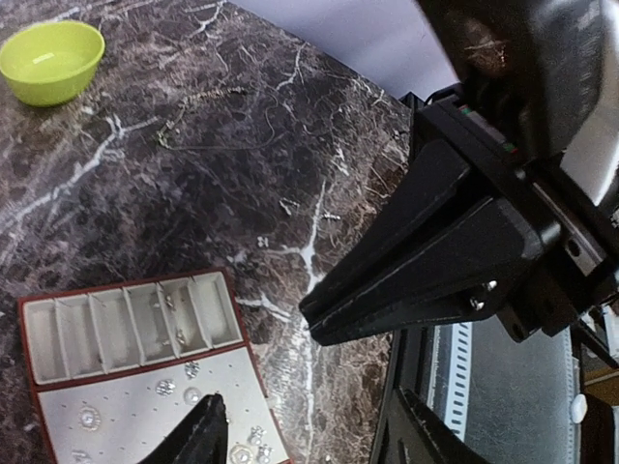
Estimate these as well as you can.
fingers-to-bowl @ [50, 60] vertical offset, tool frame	Up by 15.6 cm
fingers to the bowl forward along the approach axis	24.4 cm
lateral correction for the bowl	Left
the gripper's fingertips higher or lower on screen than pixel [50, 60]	Lower
